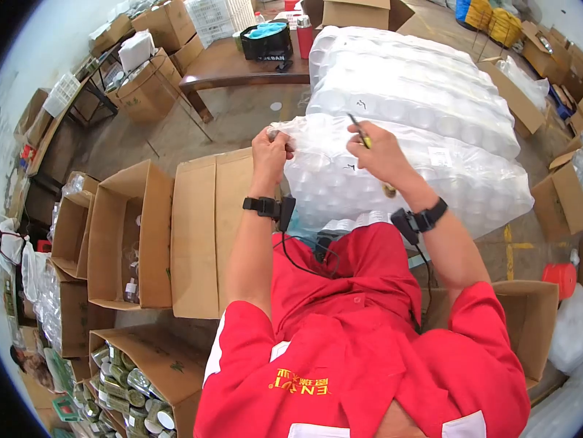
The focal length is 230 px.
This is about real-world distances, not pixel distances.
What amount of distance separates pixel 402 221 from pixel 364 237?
324mm

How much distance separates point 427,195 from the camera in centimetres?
31.5

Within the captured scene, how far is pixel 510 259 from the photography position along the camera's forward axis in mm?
859

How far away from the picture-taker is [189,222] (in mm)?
870

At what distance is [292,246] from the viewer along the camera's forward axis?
72.1 centimetres

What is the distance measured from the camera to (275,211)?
436 millimetres

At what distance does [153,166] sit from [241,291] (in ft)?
2.49

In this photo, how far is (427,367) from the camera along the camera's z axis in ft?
0.59

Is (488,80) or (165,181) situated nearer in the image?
(488,80)

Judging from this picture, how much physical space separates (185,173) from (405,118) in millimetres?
906

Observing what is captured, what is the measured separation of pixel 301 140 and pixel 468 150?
42.4 cm

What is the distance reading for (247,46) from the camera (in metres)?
0.92

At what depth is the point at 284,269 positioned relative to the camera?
63.6cm

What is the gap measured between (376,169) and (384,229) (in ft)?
1.03

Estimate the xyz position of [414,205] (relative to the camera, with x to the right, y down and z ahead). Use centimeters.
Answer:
(20.3, -2.2, 33.0)

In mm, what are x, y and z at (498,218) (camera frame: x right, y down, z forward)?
(658, 3, 487)

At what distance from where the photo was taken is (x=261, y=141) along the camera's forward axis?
42.8 cm

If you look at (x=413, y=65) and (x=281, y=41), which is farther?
(x=281, y=41)

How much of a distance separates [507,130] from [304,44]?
0.99 metres

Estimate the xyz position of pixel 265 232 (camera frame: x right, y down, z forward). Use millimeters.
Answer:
(-47, 24, 406)
